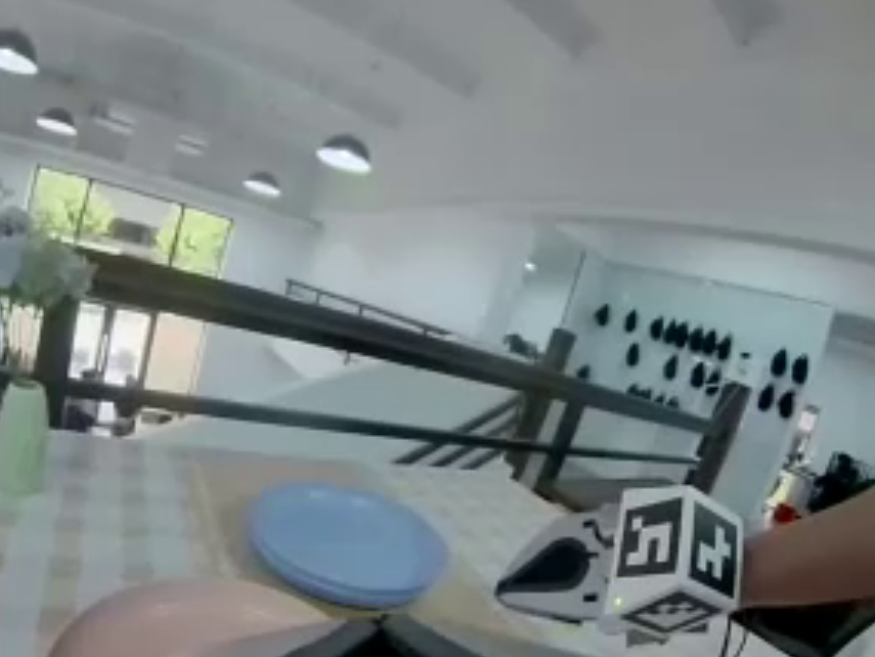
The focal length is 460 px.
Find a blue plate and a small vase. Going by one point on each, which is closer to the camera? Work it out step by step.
Blue plate: at (339, 544), depth ≈ 57.5 cm
Small vase: at (19, 446), depth ≈ 43.0 cm
Comparison: 43.0 < 57.5
Closer to the camera: small vase
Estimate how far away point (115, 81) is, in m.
4.43
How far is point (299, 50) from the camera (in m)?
3.90
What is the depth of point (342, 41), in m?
3.70
